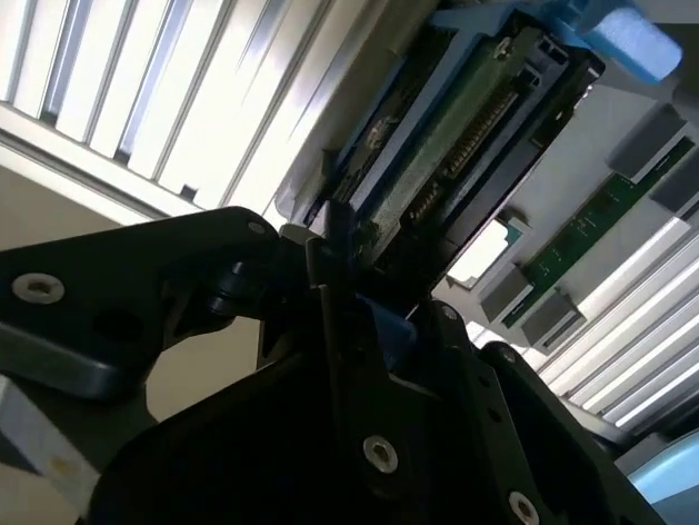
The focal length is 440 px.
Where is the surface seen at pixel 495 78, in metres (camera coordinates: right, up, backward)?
(0.035, 0.045, -0.106)

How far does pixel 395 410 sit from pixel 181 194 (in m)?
0.226

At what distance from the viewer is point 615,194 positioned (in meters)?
0.240

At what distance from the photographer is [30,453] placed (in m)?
0.059

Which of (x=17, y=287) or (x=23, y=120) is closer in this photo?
(x=17, y=287)

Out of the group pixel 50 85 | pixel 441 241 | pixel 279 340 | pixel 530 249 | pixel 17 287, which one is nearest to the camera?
pixel 17 287

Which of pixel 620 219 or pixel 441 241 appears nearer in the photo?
pixel 441 241

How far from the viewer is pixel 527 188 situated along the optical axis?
9.88 inches

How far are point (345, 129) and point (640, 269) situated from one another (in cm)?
21.8

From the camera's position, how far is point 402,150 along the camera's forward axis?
0.134 meters

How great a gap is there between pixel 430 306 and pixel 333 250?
0.101 feet

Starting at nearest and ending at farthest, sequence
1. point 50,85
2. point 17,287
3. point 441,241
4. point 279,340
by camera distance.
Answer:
point 17,287
point 279,340
point 441,241
point 50,85

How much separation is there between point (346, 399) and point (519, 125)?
0.078 m

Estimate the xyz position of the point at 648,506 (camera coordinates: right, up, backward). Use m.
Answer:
(0.054, -0.044, -0.079)

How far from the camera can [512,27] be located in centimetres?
10.6

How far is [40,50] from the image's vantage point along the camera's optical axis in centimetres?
21.9

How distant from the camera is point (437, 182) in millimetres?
114

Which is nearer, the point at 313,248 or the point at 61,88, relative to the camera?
the point at 313,248

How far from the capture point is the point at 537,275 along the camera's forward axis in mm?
266

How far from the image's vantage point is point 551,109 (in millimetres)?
102

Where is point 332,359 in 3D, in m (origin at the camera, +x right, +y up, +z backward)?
(-0.003, -0.017, -0.075)

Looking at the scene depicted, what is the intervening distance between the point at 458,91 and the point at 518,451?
0.291 ft

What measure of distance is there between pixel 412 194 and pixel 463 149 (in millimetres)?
17
